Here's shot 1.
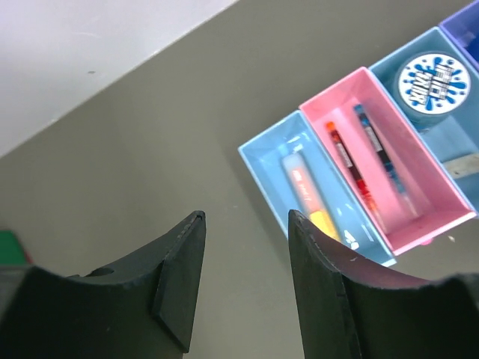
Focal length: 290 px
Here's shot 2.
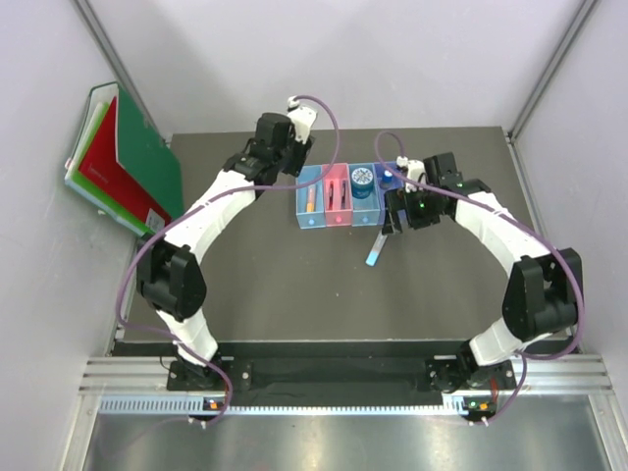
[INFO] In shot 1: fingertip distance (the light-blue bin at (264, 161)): 22.4 centimeters
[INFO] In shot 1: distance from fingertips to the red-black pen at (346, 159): 22.6 centimeters
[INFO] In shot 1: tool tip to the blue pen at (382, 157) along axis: 15.0 centimeters
